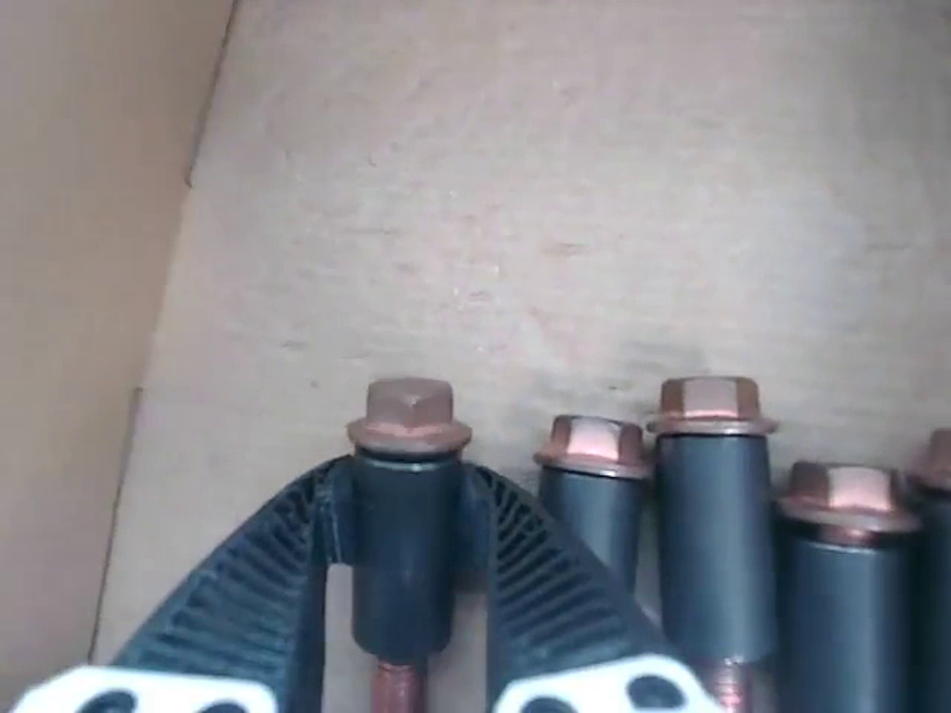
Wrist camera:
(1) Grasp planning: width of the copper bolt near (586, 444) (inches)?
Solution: 0.4 inches
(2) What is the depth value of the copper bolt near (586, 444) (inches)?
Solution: 4.8 inches
